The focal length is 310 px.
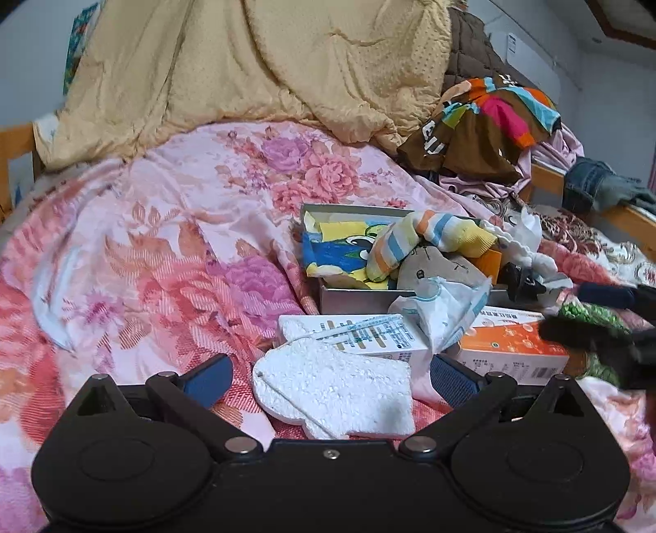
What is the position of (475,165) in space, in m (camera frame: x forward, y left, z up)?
(0.648, -0.348, 0.286)

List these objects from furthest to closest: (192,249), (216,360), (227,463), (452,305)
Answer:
(192,249), (452,305), (216,360), (227,463)

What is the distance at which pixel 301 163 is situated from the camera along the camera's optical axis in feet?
2.129

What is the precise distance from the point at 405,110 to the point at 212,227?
680 mm

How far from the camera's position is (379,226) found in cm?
52.0

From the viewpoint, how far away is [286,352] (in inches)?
6.96

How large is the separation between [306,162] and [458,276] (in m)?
0.479

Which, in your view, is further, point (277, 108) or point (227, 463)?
point (277, 108)

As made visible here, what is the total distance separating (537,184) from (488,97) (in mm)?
271

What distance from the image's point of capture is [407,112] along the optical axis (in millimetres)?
763

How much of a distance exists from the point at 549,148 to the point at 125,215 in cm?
92.5

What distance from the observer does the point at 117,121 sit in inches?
21.14

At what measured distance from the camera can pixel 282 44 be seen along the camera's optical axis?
736 millimetres

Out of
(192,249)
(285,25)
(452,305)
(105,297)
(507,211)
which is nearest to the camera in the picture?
(105,297)

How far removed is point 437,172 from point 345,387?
707 millimetres

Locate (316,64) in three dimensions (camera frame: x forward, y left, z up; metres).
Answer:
(0.809, 0.049, 0.704)

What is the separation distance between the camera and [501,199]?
0.656 m

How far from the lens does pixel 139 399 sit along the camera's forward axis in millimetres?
79

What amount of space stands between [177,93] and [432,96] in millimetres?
713

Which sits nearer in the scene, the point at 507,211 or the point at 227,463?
the point at 227,463

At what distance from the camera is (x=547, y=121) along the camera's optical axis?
585mm

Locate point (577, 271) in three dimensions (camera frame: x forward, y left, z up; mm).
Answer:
(402, -423, 20)

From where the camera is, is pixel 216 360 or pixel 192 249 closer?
pixel 216 360
